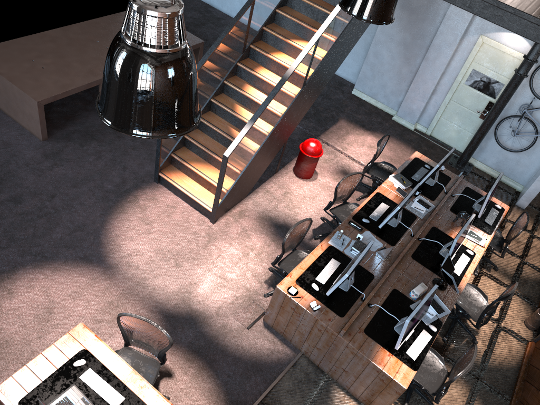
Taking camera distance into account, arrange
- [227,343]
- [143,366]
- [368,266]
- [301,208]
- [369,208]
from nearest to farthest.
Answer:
1. [143,366]
2. [227,343]
3. [368,266]
4. [369,208]
5. [301,208]

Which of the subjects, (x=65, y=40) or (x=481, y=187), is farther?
(x=481, y=187)

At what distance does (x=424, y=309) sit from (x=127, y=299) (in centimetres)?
346

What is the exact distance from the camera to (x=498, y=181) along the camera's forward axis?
274 inches

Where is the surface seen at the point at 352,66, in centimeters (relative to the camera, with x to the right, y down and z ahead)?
(189, -311, 1070)

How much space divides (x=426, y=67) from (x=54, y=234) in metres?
7.36

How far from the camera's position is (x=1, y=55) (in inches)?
288

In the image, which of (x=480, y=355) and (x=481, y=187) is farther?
(x=481, y=187)

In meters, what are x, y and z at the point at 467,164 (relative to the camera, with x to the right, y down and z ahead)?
(4.02, -0.77, 9.51)

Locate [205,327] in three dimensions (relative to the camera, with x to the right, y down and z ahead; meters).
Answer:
(-0.78, 1.50, 5.62)

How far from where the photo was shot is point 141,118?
1.84 metres

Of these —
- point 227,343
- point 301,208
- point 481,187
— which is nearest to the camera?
point 227,343

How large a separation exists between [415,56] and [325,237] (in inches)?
182

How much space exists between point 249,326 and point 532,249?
5.38 meters

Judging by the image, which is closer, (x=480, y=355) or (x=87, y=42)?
(x=480, y=355)

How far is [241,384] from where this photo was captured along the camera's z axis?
5218 mm

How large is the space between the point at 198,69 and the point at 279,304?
10.9 feet

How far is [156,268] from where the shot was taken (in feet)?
19.9

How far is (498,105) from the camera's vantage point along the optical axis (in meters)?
8.43

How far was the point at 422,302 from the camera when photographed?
4.95 metres

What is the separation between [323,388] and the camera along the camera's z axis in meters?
5.42

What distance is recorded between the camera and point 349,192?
6.94m

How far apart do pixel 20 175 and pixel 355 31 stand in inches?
213
